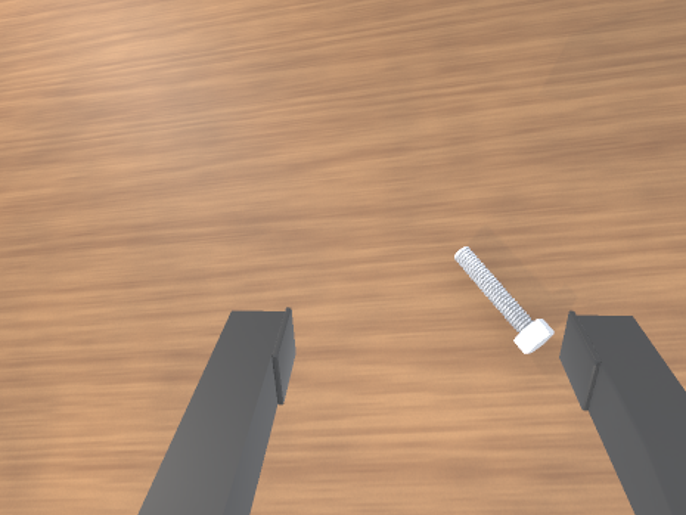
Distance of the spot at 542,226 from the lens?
about 0.211 meters
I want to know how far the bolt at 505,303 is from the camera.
about 0.193 meters
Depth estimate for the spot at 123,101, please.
about 0.301 meters
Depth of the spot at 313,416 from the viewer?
about 0.200 meters
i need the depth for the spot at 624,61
about 0.238 meters
